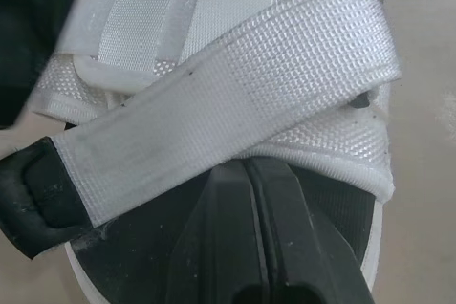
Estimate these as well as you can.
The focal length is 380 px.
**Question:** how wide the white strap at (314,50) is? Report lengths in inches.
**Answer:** 0.9

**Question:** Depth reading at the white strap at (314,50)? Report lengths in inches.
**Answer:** 3.0

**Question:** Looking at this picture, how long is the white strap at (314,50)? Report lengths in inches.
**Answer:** 3.0

